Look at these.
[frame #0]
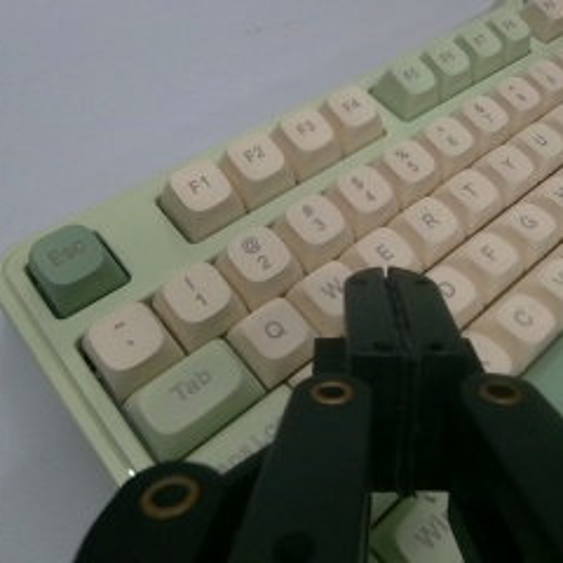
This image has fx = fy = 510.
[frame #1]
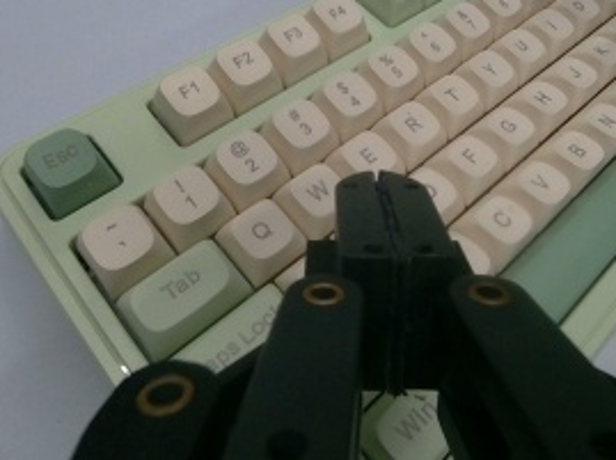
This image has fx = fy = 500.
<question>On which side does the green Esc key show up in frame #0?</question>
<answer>left</answer>
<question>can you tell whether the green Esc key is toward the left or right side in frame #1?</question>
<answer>left</answer>
